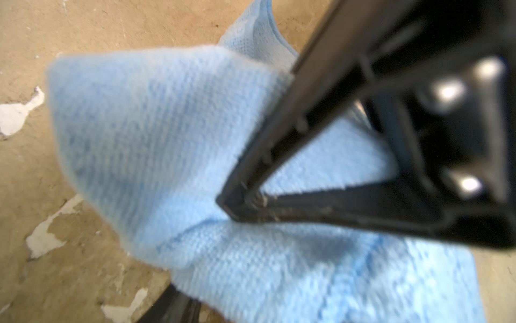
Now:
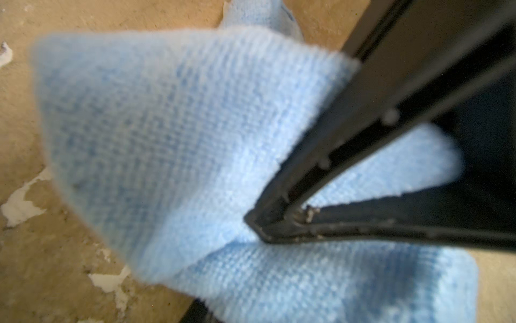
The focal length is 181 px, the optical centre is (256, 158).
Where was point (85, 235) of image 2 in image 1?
[99, 267]
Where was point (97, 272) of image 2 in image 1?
[109, 303]
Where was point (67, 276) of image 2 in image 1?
[81, 307]
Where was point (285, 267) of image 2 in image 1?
moved
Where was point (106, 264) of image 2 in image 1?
[117, 296]
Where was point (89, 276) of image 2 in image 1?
[102, 308]
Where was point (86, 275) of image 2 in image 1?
[99, 307]
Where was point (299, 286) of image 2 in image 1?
moved
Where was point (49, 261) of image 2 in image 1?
[66, 292]
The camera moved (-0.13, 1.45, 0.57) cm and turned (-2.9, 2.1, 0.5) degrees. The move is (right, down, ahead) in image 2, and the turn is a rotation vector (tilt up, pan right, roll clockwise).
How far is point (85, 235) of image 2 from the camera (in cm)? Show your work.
Match in image 1: (99, 267)
Lens distortion: small, but non-square pixels can throw off triangulation
Depth by eye ≈ 9.1 cm
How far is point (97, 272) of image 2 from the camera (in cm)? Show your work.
Match in image 1: (109, 303)
Lens distortion: small, but non-square pixels can throw off triangulation
Depth by eye ≈ 8.9 cm
